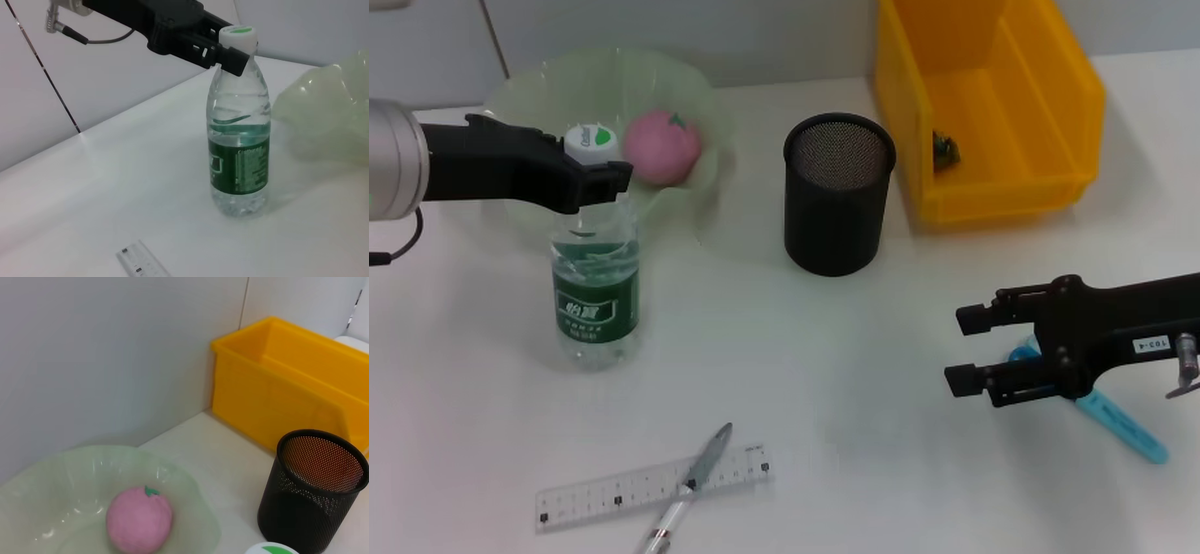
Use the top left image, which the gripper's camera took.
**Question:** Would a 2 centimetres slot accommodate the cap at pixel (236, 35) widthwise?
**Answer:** No

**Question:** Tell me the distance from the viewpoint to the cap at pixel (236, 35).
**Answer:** ~33.6 centimetres

